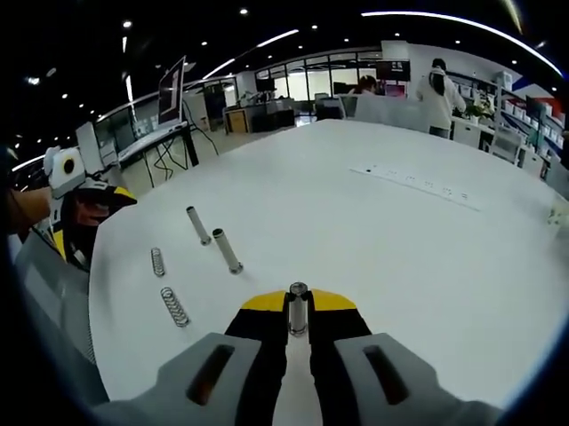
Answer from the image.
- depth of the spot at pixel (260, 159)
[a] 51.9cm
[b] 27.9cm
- a
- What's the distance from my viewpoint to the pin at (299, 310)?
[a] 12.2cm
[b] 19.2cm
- a
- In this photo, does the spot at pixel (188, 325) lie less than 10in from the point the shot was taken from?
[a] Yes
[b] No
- a
